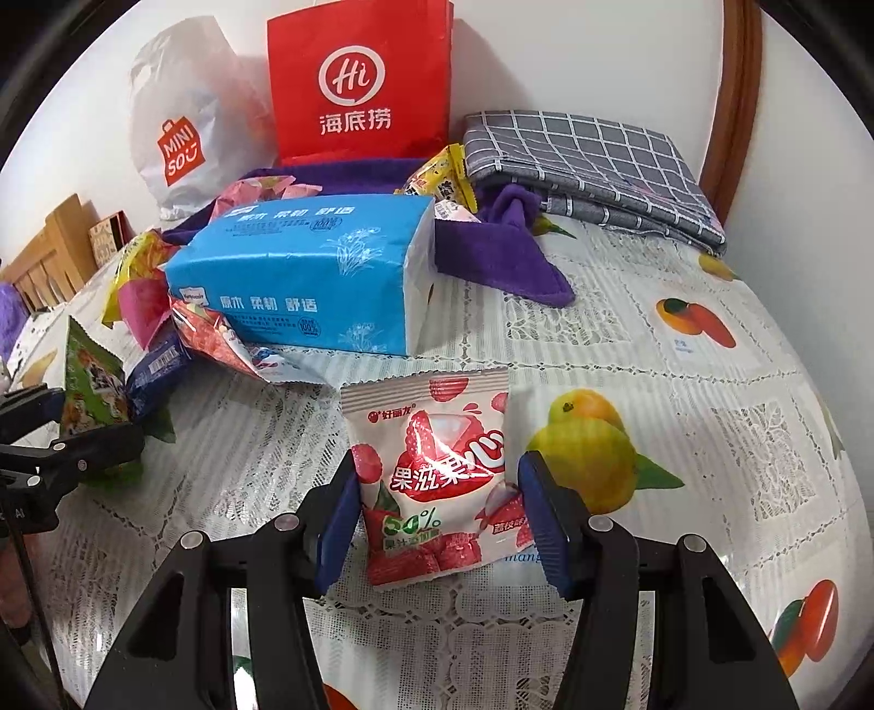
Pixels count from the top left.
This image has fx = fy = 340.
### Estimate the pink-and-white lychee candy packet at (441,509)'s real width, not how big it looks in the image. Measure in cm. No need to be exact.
Approx. 5 centimeters

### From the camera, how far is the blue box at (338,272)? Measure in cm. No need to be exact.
Approx. 14 centimeters

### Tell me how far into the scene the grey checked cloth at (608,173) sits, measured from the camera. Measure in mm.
Approx. 316 millimeters

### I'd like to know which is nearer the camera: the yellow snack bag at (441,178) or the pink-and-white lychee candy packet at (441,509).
The pink-and-white lychee candy packet

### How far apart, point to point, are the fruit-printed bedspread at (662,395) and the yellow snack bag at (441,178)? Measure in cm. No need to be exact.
Approx. 25 centimeters

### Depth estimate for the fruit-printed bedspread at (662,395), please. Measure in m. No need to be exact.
Approx. 0.15 meters

